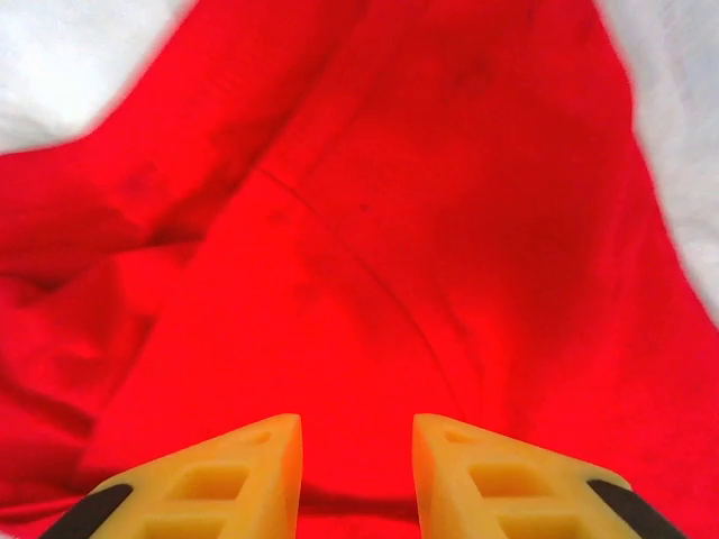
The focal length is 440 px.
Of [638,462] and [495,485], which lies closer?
[495,485]

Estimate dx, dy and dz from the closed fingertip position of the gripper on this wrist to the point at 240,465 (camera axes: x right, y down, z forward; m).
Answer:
(-0.019, -0.004, -0.023)

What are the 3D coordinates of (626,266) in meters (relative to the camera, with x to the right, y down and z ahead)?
(0.078, -0.001, 0.126)

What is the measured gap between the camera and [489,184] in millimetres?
126

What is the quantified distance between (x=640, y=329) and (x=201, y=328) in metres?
0.13

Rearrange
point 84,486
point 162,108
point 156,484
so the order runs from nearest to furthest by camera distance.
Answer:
point 156,484 < point 162,108 < point 84,486

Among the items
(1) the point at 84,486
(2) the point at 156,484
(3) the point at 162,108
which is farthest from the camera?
(1) the point at 84,486

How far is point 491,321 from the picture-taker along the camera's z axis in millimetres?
131

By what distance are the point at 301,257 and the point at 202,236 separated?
3.1cm

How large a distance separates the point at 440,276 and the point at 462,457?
0.222 feet

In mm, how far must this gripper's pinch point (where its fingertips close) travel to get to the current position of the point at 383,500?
64

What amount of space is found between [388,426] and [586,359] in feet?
0.20

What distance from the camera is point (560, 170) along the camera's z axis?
0.12 m

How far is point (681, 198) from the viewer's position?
0.12 m

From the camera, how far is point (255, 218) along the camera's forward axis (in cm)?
13.0

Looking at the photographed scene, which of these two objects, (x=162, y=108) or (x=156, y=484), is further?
(x=162, y=108)

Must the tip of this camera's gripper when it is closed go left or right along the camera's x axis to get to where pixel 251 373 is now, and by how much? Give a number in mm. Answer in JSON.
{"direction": "left", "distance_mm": 32}

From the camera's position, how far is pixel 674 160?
121 millimetres

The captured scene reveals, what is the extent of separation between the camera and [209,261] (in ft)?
0.43

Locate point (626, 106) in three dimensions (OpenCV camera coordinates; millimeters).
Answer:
(74, -45, 118)

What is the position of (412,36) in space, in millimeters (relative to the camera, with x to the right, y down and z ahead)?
(16, -63, 117)

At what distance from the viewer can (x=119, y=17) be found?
5.12 inches

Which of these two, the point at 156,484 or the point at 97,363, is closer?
the point at 156,484

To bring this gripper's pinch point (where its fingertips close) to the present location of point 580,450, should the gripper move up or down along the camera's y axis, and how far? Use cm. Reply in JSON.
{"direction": "down", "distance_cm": 2.0}

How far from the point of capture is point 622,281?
0.413 ft

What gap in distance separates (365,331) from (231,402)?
0.05 meters

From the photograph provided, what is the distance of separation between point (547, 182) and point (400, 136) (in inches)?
1.70
